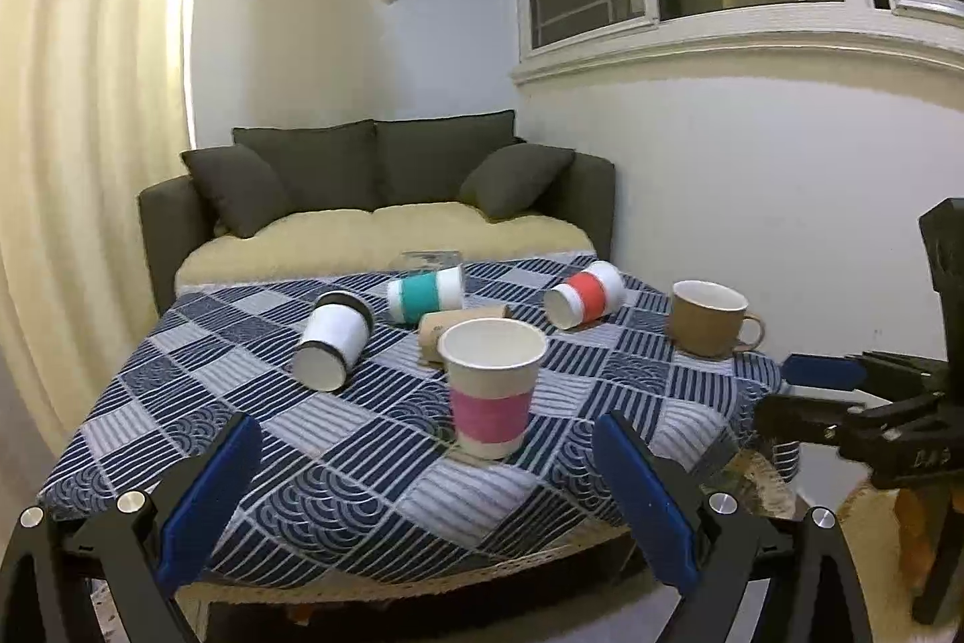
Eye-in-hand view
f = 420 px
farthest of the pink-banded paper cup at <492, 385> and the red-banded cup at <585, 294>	red-banded cup
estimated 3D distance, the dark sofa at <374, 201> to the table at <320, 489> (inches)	52.2
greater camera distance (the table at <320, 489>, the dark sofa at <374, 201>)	dark sofa
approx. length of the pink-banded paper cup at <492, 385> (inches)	4.2
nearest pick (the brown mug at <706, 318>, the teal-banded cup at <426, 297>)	brown mug
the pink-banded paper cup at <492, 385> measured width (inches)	2.4
